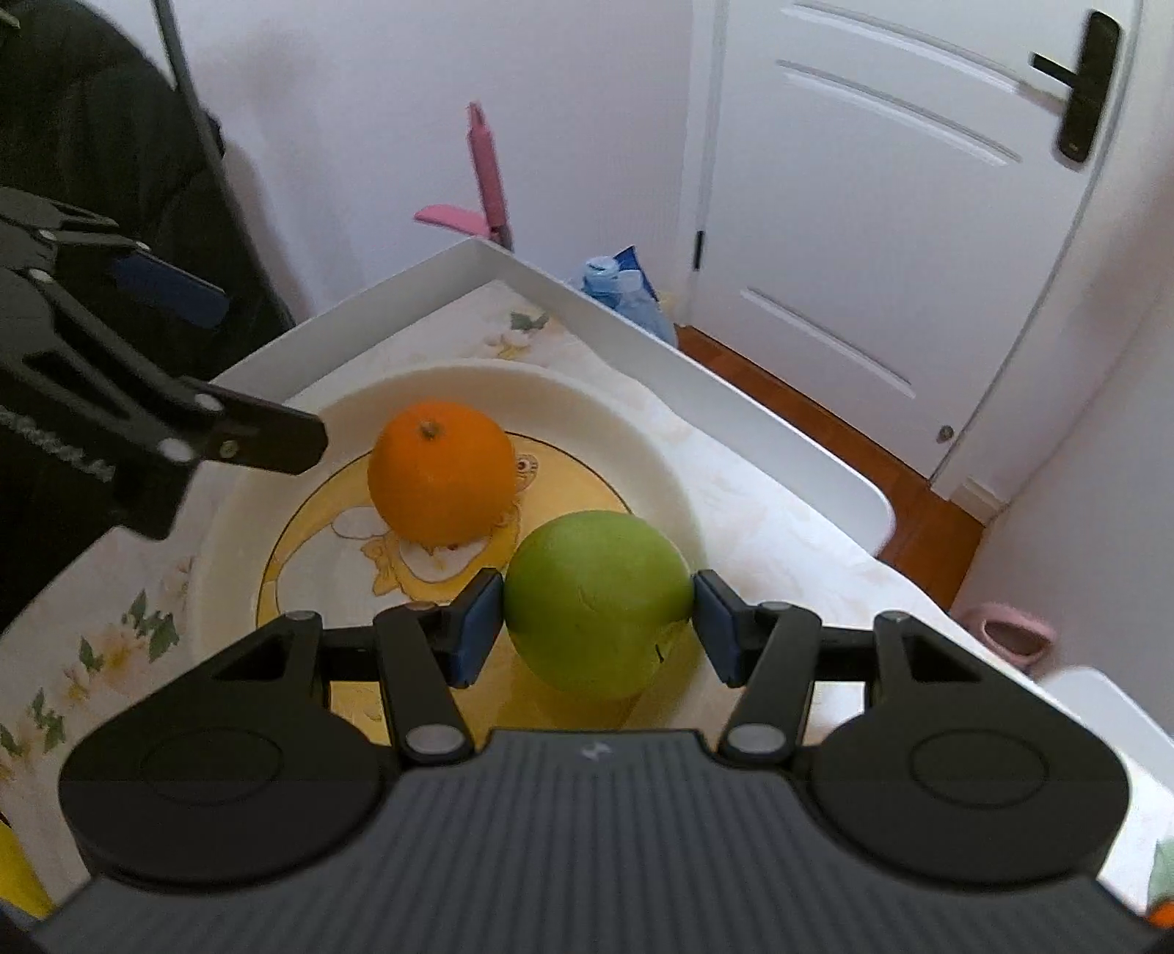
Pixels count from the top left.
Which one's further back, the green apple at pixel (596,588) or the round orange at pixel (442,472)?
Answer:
The round orange
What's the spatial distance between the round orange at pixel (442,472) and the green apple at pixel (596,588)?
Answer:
8.8 cm
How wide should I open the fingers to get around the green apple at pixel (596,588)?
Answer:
4.4 cm
